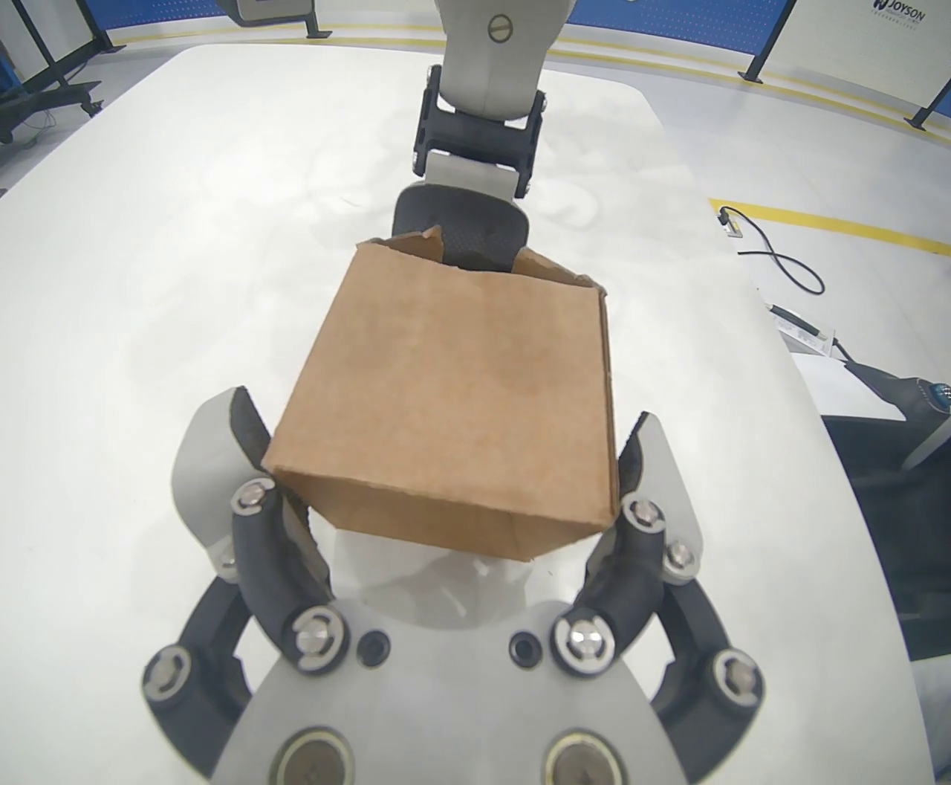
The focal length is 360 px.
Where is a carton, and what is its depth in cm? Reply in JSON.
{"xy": [477, 343], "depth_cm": 9.9}
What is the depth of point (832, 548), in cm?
15.6
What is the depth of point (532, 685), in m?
0.05
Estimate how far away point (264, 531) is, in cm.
7.3
